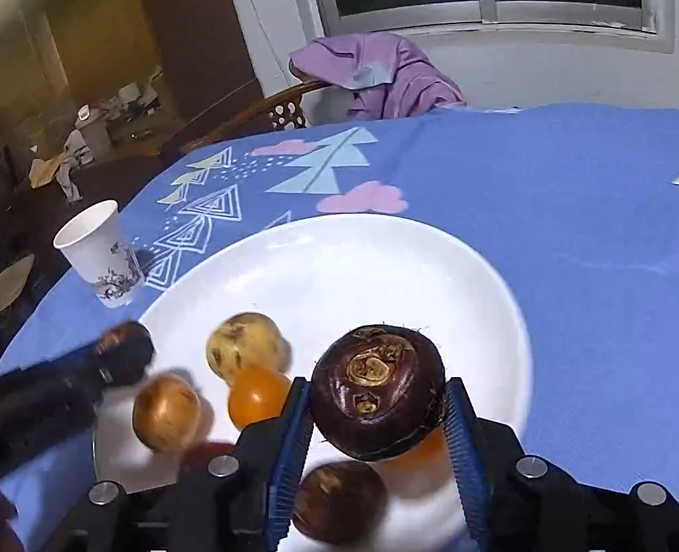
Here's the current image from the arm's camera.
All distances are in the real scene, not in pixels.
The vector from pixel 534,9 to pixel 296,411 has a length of 54.3 in.
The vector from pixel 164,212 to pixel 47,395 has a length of 15.6 in.
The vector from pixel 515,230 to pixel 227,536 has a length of 11.4 in.
